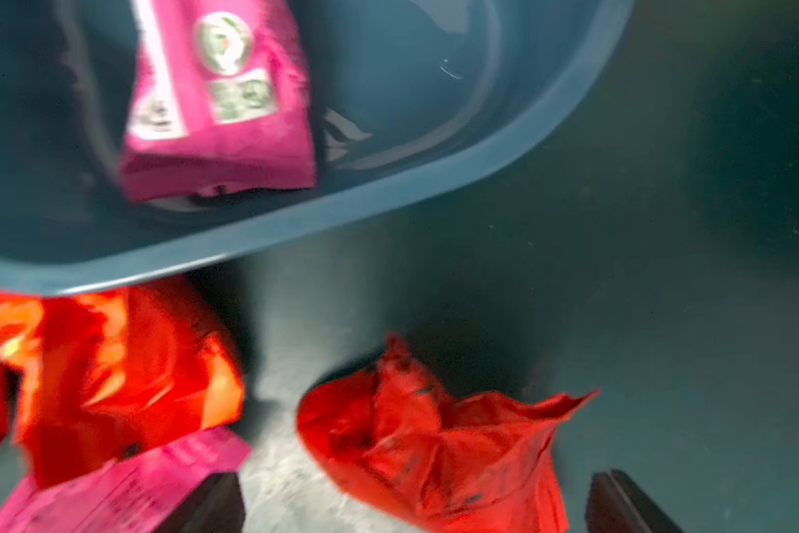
A guess about which side of the orange-red sachet at (444, 462) the pink sachet at (217, 129) is on turned out correct. Which side was guessed, left or right?
left
Which way would a fan aimed from the pink sachet at (217, 129) at the orange-red sachet at (444, 462) push the air, left or right as seen by the camera?
right
Suppose a haze effect is added that grows stronger toward the bottom of the picture; which of the pink sachet at (217, 129) or the orange-red sachet at (444, 462) looks hazier?
the orange-red sachet
